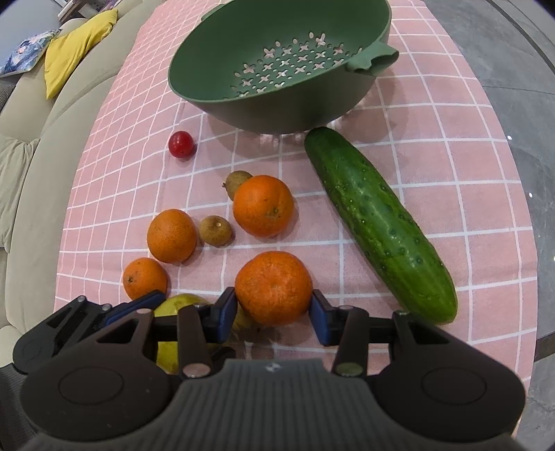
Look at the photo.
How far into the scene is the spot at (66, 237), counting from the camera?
about 33.1 centimetres

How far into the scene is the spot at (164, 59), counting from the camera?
about 35.9 centimetres

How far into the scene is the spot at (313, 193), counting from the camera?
about 19.6 centimetres

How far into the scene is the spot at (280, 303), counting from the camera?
about 12.6 centimetres

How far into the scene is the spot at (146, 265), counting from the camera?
about 20.6 centimetres

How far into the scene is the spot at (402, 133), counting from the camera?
about 18.0 centimetres

